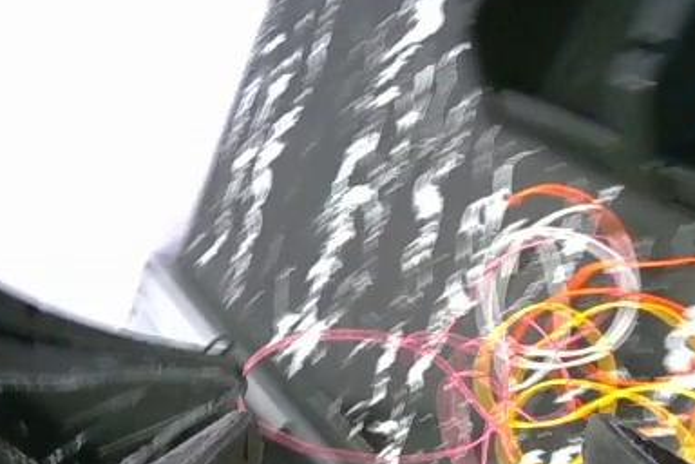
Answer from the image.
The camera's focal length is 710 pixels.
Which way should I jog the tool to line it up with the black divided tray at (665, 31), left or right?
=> Right, judging by the image.
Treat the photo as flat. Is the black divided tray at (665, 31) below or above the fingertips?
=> The black divided tray at (665, 31) appears above the fingertips in the photo.
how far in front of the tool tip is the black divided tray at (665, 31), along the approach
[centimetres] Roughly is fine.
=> Still 20 cm.
